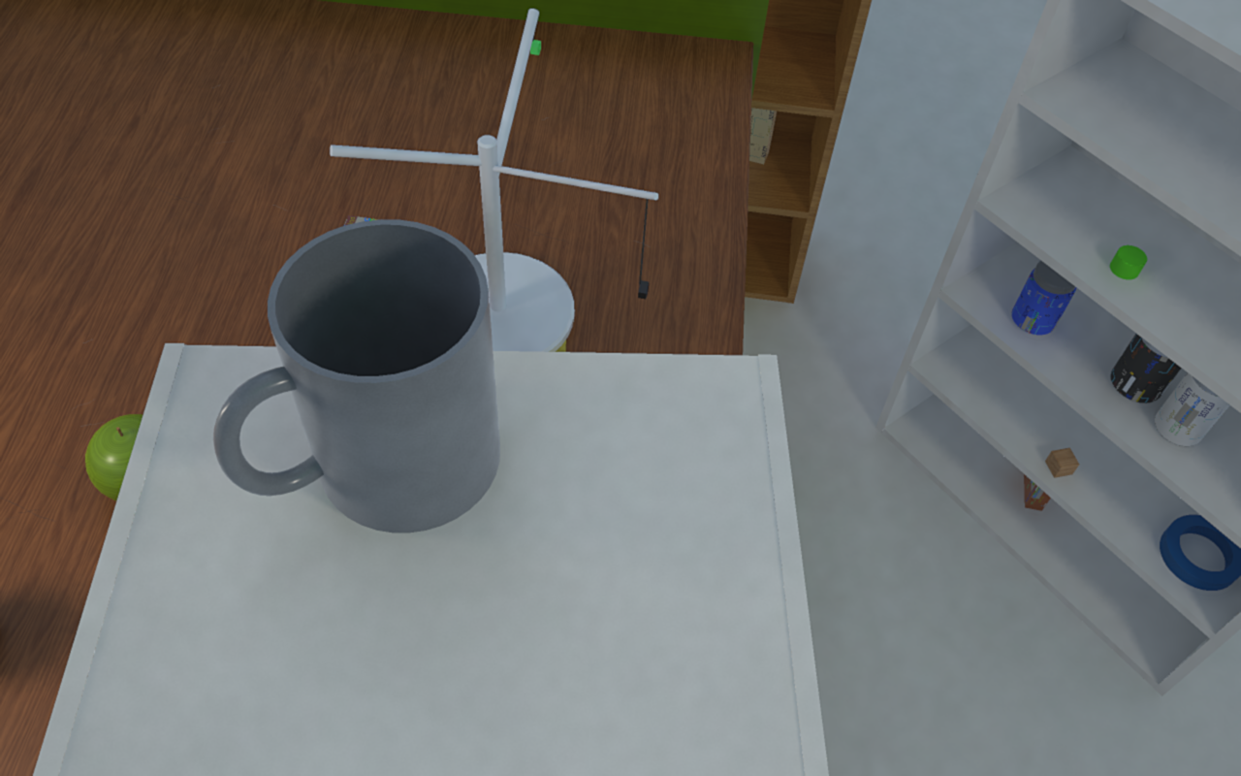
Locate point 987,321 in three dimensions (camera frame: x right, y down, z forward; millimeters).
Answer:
(549, -99, 1642)

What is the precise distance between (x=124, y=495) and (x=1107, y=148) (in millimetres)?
1207

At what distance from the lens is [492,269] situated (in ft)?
3.41

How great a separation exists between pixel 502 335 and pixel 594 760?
2.210ft

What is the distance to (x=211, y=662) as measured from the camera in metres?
0.45

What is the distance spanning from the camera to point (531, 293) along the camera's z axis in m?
1.10

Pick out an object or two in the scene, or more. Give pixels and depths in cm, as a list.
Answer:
- mug (382, 425): 42.4 cm

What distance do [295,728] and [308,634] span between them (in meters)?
0.04

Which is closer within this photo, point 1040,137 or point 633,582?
point 633,582

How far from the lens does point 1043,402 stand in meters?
1.79

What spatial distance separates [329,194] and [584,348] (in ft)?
1.14

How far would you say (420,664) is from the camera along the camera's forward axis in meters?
0.45

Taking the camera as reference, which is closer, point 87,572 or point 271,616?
point 271,616

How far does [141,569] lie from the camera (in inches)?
18.67

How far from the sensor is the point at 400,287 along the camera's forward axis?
48.1 cm

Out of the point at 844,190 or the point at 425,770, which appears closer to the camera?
the point at 425,770

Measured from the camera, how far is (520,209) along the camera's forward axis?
1.20m

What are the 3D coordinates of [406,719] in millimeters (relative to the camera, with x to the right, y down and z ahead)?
(-86, 133, 440)
